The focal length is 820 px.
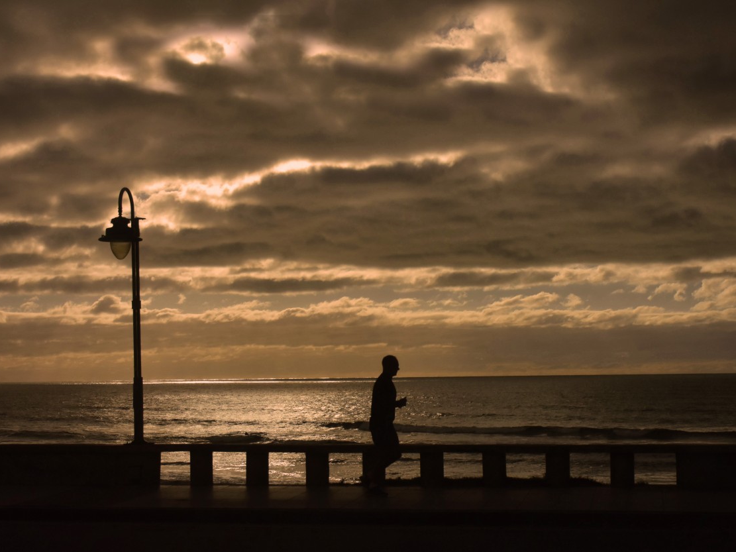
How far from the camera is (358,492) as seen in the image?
37.4 feet

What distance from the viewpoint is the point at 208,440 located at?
178 ft

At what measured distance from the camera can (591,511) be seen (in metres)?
9.27

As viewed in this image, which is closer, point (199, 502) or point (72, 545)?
point (72, 545)

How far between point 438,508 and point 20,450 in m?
7.00

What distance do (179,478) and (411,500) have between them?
18751mm

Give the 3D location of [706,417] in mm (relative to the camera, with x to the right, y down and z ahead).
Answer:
(29517, 12367, 71236)

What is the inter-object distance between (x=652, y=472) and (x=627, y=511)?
80.9ft

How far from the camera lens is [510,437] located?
5525cm

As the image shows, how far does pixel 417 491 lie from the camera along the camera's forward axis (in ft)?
37.4

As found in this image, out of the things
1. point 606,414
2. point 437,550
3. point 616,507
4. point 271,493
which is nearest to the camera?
point 437,550

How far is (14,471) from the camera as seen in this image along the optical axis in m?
12.9

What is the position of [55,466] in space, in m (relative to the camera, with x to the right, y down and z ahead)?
(-4.83, 2.94, 12.74)

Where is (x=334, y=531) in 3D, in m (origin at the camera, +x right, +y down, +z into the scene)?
(-0.38, 2.87, 9.23)

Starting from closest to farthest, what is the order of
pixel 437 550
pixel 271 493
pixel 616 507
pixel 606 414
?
1. pixel 437 550
2. pixel 616 507
3. pixel 271 493
4. pixel 606 414

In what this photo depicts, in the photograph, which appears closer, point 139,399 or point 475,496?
point 475,496

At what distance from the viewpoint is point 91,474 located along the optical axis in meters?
12.6

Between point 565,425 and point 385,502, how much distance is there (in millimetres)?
56798

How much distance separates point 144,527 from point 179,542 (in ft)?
3.84

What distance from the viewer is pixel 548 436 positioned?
182 feet

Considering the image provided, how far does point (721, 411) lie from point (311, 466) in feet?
246

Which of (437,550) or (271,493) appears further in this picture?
(271,493)

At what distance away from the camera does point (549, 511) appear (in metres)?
9.35
